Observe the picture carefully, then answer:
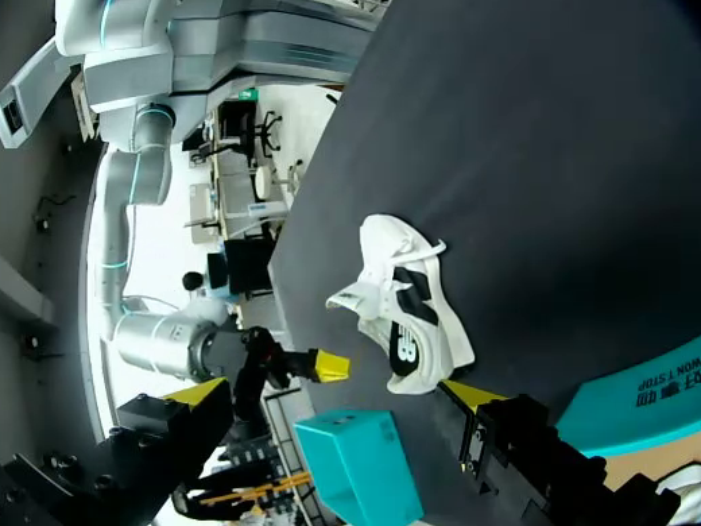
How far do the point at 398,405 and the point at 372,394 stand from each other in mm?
97

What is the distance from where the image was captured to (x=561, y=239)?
9.54 inches

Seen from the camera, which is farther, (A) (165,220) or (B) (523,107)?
(A) (165,220)

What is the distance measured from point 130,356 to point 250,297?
8.455ft

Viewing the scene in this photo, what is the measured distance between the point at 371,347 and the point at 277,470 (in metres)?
2.586

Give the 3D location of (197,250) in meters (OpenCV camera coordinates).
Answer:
(-1.976, -0.185, 3.319)

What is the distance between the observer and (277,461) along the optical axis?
7.421 ft

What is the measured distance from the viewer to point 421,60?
1.171ft

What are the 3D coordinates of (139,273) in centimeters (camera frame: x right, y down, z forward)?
(-261.2, 9.4, 283.7)

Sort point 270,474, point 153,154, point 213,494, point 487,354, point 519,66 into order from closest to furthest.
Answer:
point 519,66
point 487,354
point 153,154
point 213,494
point 270,474

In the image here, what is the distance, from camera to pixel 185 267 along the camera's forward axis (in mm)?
3159

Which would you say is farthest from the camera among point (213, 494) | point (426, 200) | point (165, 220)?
point (165, 220)

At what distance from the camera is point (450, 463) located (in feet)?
1.307

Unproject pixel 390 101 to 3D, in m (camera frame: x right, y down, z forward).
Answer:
(0.073, -0.283, 0.440)

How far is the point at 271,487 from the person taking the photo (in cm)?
190.2

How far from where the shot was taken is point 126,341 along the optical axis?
0.330 m

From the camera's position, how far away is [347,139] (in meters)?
0.572

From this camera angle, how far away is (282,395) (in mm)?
2931

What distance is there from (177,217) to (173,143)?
323.5cm

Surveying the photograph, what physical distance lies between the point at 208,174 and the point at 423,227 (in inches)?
170.62

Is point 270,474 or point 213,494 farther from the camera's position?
point 270,474

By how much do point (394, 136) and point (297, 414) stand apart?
3.320 metres
